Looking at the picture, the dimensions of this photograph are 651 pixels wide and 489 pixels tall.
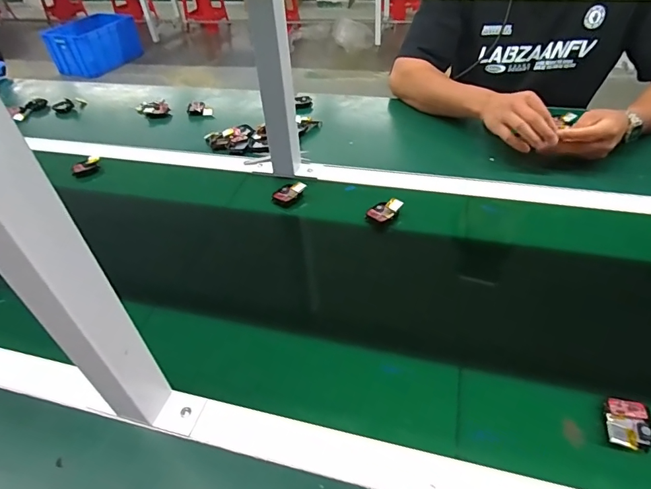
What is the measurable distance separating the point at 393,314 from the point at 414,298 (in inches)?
2.21

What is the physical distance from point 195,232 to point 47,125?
0.469 meters

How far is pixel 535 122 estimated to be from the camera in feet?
2.122

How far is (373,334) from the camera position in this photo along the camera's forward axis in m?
0.925

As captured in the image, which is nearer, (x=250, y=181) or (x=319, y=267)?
(x=250, y=181)

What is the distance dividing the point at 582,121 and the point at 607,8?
10.92 inches

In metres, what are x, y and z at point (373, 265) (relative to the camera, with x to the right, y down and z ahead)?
(0.099, 0.044, 0.881)

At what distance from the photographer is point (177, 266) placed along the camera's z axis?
833mm

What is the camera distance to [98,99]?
0.986 m

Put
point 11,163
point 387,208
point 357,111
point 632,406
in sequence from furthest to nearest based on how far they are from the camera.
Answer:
point 357,111, point 387,208, point 632,406, point 11,163

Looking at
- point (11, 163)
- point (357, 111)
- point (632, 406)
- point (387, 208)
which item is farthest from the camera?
point (357, 111)

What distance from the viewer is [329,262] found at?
863 millimetres

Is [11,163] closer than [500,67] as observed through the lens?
Yes

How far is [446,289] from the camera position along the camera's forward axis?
1115 millimetres

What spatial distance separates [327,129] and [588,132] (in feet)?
1.478

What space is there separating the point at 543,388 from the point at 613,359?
419 mm

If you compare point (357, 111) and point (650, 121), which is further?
point (357, 111)

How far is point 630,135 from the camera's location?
0.689 metres

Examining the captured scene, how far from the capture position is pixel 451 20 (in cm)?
84.7

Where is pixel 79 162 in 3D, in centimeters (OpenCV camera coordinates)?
(-43.8, -14.5, 75.8)

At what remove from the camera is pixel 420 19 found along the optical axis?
0.846m

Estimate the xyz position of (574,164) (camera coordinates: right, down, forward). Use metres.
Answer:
(0.416, -0.134, 0.711)

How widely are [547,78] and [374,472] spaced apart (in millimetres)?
842
